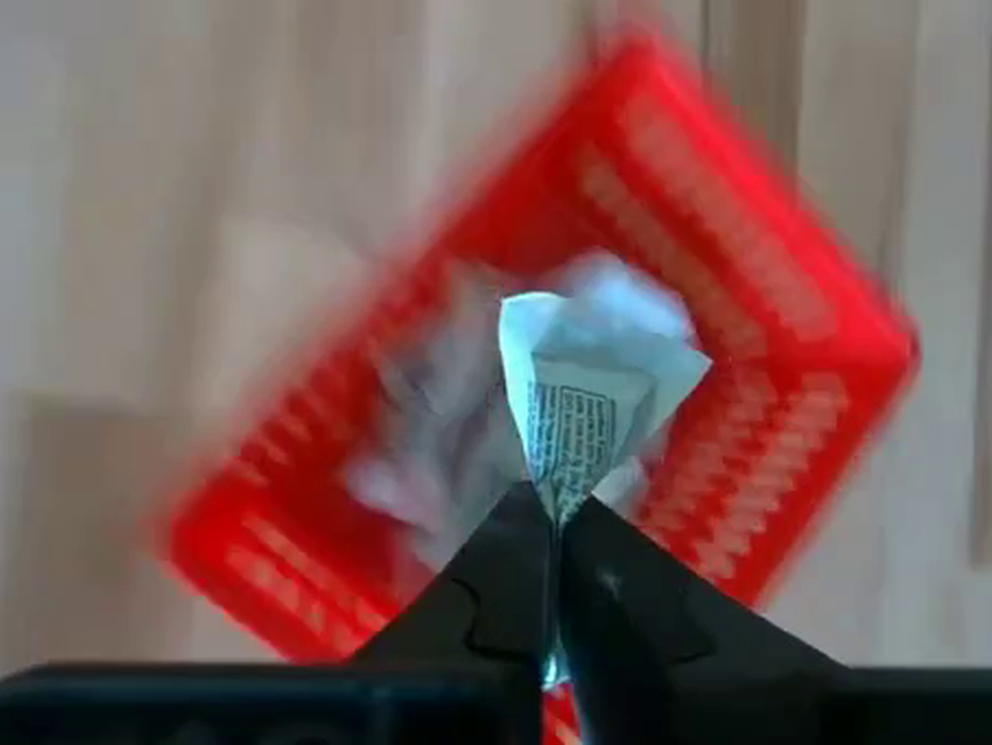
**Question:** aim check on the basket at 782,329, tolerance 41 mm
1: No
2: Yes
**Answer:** 1

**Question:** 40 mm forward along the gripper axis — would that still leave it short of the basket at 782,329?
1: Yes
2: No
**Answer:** 1

